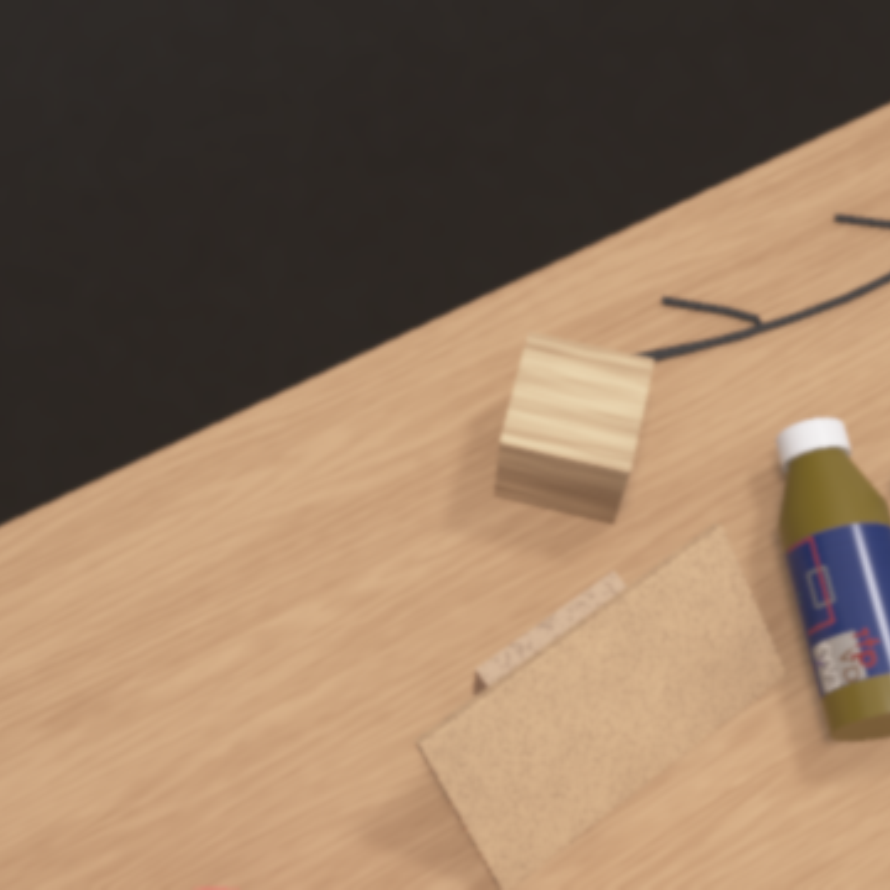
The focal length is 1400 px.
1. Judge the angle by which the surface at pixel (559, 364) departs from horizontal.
0°
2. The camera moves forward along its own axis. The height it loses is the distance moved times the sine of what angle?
64°
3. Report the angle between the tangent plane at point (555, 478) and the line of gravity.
0°
